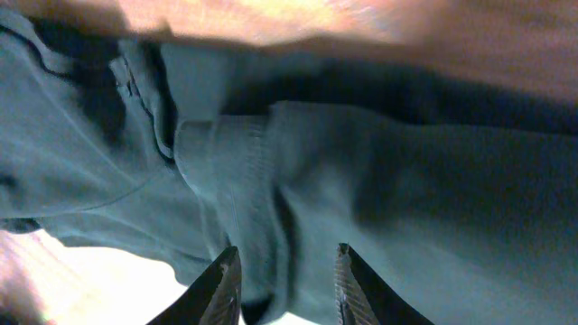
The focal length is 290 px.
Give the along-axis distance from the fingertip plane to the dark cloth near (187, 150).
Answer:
5.7 centimeters or so.
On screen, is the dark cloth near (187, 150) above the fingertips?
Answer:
Yes.
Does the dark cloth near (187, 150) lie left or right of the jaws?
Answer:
It's left for the dark cloth near (187, 150).
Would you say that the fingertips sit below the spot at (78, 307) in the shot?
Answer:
No.
